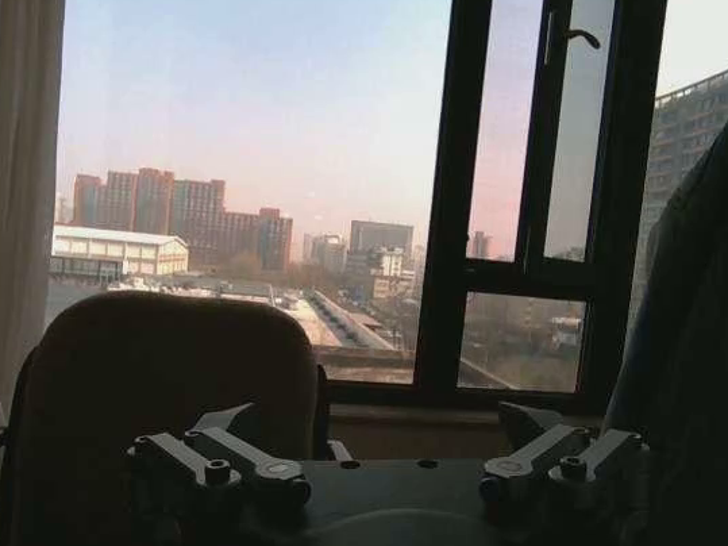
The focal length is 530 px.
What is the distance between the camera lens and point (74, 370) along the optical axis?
0.684m

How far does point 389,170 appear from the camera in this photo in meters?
1.433

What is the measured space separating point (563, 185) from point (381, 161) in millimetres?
535

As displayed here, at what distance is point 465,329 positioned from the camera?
59.50 inches

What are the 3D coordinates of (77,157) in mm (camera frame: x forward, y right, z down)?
(1244, -670, -271)

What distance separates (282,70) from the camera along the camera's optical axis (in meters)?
1.352

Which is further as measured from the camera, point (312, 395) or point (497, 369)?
point (497, 369)

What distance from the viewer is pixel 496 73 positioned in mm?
1483

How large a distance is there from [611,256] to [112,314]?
4.479 ft

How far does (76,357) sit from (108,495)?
185mm

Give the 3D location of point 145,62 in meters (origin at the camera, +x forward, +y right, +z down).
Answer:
(1.273, -0.519, -0.499)

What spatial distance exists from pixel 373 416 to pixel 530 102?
95.6cm

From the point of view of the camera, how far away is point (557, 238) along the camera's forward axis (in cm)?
154.5

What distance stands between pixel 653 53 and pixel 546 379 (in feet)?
3.219

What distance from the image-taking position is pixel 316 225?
1.393m

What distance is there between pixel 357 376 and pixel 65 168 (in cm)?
87.9

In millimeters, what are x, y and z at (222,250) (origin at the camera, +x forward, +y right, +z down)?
(1335, -354, -55)

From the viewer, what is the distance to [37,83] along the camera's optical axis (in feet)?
3.639

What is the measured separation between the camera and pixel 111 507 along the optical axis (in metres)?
0.677
